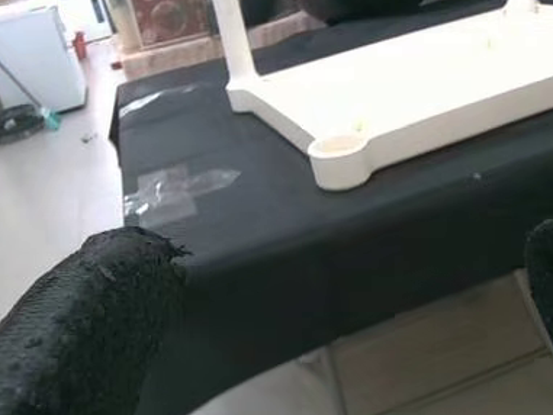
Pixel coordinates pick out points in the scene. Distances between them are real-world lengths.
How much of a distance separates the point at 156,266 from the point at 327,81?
2.354ft

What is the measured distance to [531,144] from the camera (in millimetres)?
542

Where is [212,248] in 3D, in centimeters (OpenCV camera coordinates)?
(-5.5, 3.6, 51.7)

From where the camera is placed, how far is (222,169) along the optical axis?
670mm

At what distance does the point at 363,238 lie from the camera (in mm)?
502

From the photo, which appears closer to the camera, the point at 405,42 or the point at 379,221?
the point at 379,221

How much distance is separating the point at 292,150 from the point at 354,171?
0.477ft

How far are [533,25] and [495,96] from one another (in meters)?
0.35

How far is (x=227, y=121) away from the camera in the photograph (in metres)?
0.83

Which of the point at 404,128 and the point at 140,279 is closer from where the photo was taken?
the point at 140,279

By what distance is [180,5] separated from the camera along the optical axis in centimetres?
149.8

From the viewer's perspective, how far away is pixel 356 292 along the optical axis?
510 mm

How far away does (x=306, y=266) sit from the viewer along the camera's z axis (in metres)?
0.50

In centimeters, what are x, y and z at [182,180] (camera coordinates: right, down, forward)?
(-10.4, -3.0, 66.5)

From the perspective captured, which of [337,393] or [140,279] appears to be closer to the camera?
[140,279]

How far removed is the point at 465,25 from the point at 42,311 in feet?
3.04

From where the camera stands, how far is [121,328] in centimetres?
7.9

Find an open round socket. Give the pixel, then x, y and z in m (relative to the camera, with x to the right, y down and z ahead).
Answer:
(340, 148), at (0.061, -0.055, 0.560)
